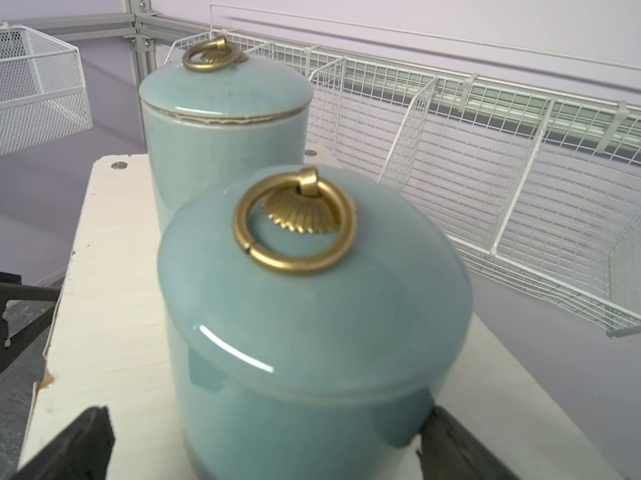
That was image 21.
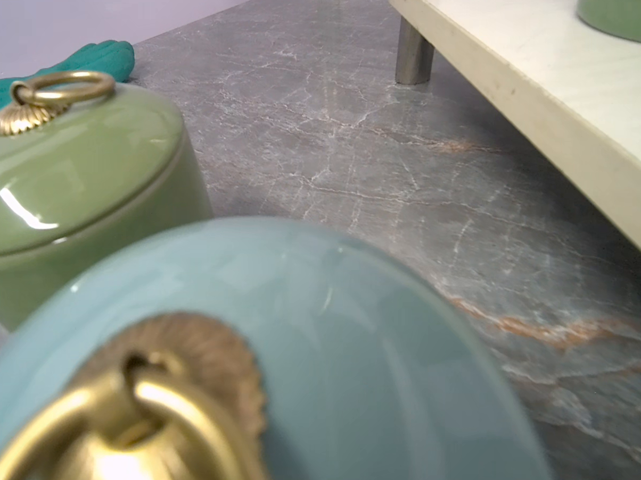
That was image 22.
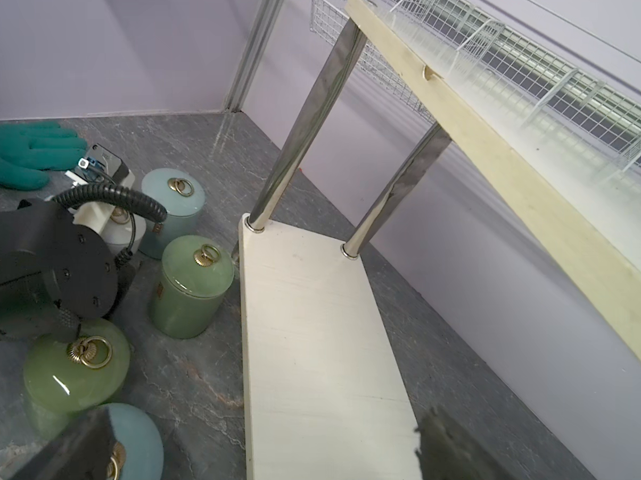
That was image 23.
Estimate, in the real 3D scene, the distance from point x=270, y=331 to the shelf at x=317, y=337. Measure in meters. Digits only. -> 0.062
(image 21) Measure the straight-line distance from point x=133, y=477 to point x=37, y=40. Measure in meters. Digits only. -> 0.574
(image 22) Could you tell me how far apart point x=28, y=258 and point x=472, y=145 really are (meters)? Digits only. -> 0.218
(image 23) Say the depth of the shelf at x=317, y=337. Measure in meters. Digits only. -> 0.432
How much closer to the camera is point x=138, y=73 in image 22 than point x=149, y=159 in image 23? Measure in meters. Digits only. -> 0.219
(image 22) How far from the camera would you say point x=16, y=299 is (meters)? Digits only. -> 0.076
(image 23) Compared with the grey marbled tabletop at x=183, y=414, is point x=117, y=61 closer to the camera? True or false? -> false
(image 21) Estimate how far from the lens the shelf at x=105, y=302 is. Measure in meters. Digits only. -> 0.157
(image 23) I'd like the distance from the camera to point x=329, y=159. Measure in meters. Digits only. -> 0.758
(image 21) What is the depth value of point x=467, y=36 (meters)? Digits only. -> 0.393
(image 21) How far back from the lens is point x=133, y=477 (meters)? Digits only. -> 0.109
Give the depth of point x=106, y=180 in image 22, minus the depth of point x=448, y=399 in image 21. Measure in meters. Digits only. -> -0.076
